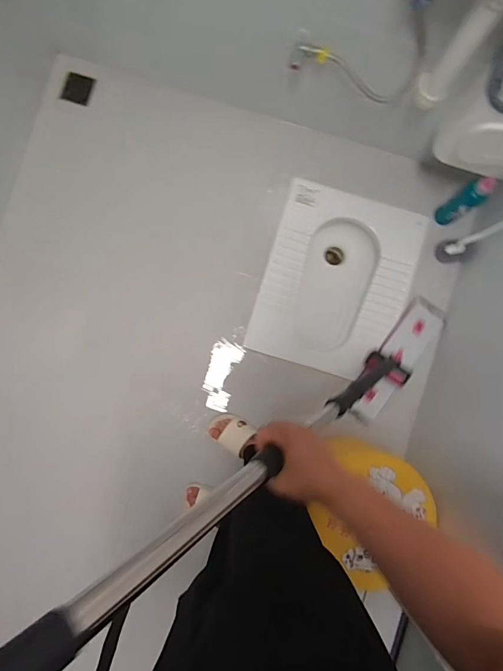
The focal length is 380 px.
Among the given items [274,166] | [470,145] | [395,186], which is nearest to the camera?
[470,145]

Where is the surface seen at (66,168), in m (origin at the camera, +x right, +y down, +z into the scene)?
(-0.590, -0.525, 1.211)

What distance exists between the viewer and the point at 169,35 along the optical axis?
114.6cm

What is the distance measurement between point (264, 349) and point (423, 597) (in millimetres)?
862

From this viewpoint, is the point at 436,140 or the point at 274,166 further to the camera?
the point at 274,166

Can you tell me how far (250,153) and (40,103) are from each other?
0.661m

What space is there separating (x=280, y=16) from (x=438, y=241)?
798mm

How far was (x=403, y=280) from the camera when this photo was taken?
3.996 ft

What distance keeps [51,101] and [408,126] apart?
3.298 ft

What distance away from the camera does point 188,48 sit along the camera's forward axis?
117.7 cm

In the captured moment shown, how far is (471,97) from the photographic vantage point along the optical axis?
82.8 centimetres

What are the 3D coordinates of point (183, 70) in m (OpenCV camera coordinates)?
(-0.214, -0.814, 1.212)

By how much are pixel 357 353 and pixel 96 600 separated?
109.0 centimetres

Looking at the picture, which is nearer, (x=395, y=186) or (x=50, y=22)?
(x=50, y=22)

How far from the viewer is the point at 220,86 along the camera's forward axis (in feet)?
4.118

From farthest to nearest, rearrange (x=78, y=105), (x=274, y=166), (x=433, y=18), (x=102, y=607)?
(x=274, y=166) → (x=78, y=105) → (x=433, y=18) → (x=102, y=607)

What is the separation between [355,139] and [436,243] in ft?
1.367

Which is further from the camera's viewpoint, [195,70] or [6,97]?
[195,70]

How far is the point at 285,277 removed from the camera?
117.9 centimetres

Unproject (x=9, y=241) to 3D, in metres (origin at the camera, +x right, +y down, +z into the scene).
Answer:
(-0.710, -0.272, 1.104)

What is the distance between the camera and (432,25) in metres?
0.781

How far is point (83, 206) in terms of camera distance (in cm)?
131.7

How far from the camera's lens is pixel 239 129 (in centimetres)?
133.6
